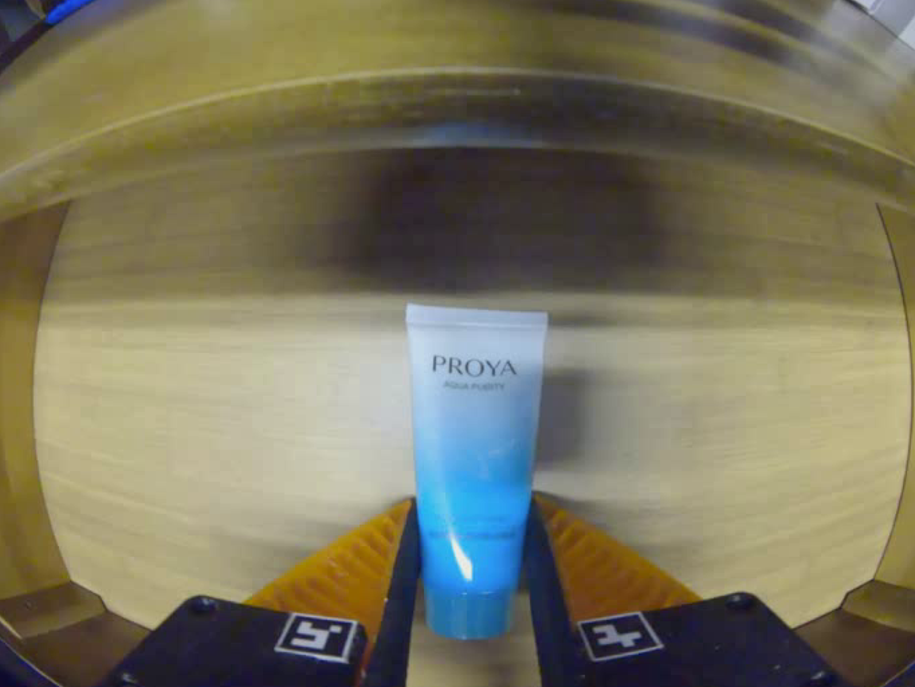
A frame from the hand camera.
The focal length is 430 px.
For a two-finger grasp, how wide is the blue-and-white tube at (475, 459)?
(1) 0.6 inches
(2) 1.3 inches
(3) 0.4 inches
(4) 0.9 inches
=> 2
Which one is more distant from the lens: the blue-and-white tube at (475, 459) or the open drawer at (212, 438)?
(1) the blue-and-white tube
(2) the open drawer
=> 2
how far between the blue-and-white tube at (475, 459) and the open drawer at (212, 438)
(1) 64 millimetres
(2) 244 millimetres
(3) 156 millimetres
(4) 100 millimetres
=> 4
